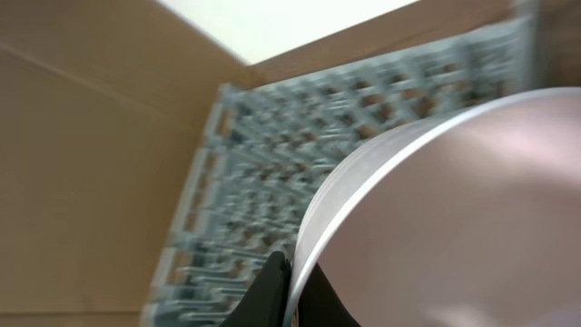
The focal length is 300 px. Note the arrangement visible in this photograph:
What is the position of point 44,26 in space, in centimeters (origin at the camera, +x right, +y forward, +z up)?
(-40.2, 47.1, 22.1)

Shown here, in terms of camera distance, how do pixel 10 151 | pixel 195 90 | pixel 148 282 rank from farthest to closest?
1. pixel 195 90
2. pixel 148 282
3. pixel 10 151

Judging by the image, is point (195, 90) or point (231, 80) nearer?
point (195, 90)

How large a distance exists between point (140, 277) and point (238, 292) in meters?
0.233

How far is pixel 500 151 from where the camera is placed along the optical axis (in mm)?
102

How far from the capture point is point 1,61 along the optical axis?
438mm

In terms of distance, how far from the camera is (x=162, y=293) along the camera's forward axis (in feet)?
1.667

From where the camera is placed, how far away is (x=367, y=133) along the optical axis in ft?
1.379

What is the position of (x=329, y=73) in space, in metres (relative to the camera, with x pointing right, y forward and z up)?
(0.059, 0.478, 0.147)

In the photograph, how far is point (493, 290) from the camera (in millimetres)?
119

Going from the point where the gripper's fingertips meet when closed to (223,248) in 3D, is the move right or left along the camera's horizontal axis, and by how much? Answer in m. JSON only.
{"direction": "left", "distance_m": 0.126}

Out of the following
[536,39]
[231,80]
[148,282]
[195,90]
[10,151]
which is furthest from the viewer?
[231,80]

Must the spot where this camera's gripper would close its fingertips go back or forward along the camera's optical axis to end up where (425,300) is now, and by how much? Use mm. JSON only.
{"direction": "forward", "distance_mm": 26}

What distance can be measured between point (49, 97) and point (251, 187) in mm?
363

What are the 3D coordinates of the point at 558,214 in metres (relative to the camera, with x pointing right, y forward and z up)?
(0.097, 0.106, -0.019)

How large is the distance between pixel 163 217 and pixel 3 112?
1.001ft

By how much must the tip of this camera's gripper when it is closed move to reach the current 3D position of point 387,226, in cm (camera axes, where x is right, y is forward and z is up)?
(3.8, 1.9, 0.9)

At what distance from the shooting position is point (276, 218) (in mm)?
481

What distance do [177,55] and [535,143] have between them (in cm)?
66.0

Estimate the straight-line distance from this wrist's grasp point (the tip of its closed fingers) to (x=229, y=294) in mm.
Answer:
450

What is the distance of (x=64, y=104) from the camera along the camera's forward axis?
19.31 inches

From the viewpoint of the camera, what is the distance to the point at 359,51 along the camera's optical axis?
50.6 centimetres

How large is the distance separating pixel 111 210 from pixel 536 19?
69.5 centimetres

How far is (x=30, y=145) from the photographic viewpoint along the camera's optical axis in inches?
18.16

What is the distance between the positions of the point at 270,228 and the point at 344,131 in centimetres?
19.4

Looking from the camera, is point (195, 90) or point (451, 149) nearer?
point (451, 149)

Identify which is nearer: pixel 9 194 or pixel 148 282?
pixel 9 194
